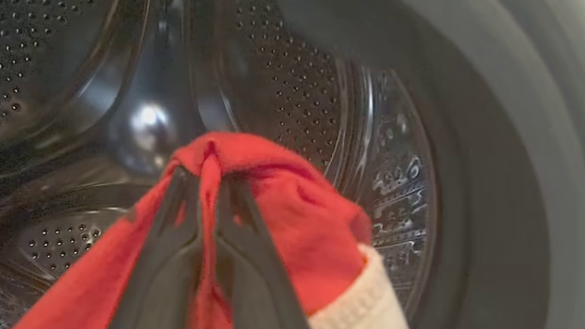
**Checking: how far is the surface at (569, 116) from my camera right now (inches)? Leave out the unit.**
5.4

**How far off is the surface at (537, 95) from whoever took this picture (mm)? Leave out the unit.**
131

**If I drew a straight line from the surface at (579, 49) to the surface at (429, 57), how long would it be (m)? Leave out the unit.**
0.044

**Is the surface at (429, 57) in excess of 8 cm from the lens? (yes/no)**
yes

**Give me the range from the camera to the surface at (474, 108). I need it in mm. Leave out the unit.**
137

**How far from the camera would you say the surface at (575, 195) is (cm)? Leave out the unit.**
14.9

